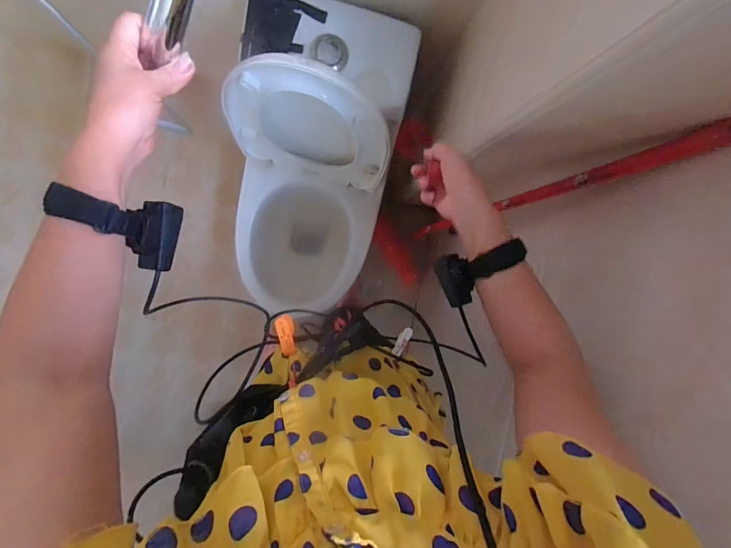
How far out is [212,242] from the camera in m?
1.265

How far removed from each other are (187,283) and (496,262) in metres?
1.150

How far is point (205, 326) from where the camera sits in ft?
4.429

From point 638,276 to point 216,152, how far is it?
1.342 meters

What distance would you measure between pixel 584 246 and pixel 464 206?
9.73 inches

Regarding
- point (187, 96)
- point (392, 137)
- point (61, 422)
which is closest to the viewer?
point (61, 422)

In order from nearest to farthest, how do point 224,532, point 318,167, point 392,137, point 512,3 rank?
point 224,532, point 512,3, point 392,137, point 318,167

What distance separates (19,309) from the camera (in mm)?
285

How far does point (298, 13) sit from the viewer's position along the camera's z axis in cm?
67.4

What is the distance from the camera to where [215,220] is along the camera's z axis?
127.4 centimetres

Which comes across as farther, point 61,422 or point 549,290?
point 549,290

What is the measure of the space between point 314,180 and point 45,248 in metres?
0.737

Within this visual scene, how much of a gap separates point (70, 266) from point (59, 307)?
0.035 m

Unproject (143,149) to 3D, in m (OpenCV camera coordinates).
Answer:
(-0.209, -0.117, 0.336)

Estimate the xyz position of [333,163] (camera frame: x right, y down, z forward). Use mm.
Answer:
(-79, -274, 887)

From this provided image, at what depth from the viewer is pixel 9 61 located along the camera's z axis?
4.269 ft

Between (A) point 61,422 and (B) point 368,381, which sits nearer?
(A) point 61,422

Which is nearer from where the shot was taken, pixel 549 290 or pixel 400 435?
pixel 400 435

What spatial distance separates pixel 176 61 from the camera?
0.346 m

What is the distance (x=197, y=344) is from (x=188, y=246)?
1.231 ft

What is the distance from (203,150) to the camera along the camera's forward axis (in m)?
1.321

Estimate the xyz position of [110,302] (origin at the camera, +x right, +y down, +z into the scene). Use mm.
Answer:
(-230, 25, 321)

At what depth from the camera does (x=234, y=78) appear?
623mm
